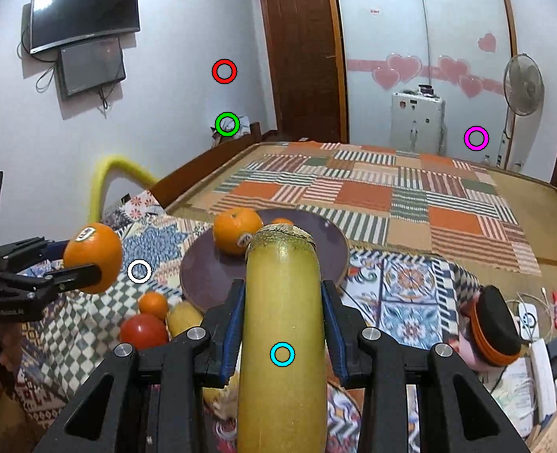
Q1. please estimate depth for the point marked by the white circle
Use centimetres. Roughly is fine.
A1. About 32 centimetres from the camera.

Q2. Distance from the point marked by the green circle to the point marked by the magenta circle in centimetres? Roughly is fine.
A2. 209 centimetres

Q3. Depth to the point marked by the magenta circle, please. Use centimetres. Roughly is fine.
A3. About 144 centimetres from the camera.

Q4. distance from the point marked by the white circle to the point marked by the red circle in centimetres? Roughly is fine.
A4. Straight line: 221 centimetres.

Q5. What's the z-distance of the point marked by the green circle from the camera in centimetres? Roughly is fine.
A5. Roughly 186 centimetres.

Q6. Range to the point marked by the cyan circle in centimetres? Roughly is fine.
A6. About 8 centimetres from the camera.

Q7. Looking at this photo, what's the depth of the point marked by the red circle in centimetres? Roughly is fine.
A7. Approximately 191 centimetres.

